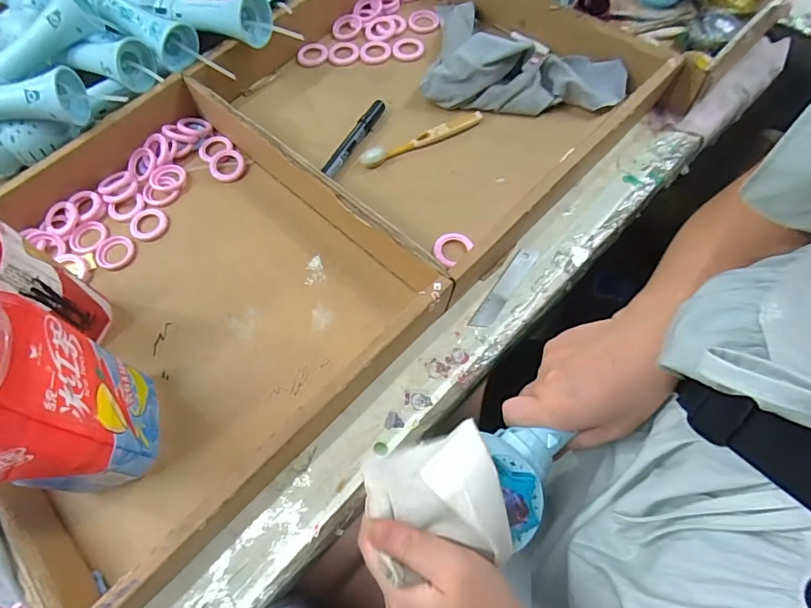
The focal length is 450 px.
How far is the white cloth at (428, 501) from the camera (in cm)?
29.1
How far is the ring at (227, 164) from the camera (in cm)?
47.6
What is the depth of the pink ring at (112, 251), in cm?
44.5
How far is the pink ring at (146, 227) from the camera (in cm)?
45.5
